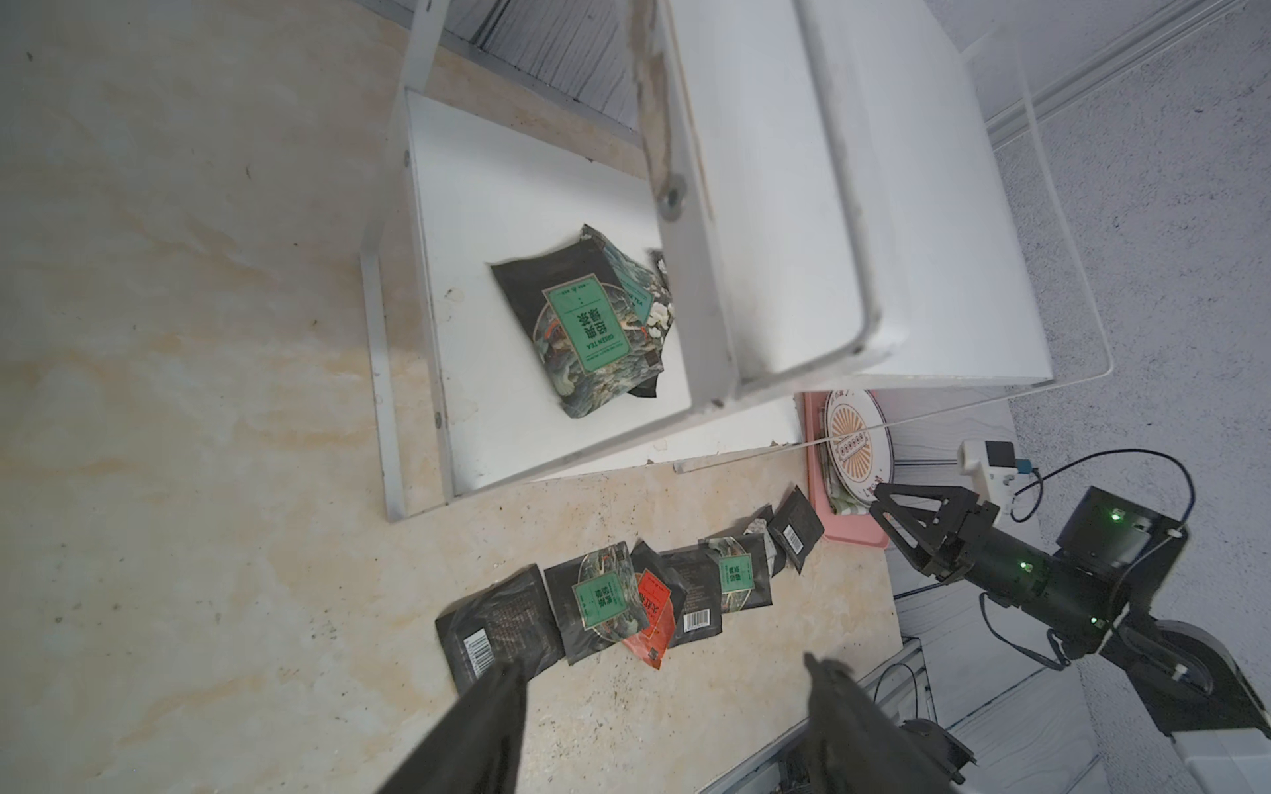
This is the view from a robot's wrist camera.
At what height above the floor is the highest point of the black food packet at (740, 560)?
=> 21 millimetres
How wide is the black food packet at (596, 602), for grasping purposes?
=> 81 millimetres
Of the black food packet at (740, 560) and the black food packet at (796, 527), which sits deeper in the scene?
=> the black food packet at (796, 527)
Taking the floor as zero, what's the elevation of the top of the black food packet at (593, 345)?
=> 172 millimetres
